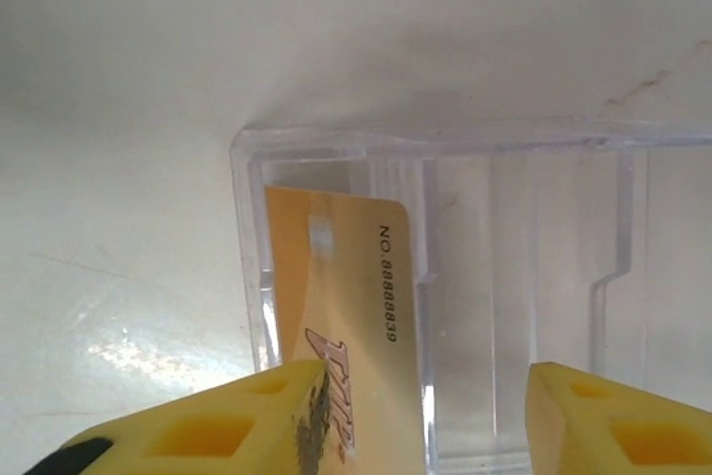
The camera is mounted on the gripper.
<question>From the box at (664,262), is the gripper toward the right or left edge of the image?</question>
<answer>left</answer>
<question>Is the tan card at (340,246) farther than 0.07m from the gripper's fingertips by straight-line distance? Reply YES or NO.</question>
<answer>NO.</answer>
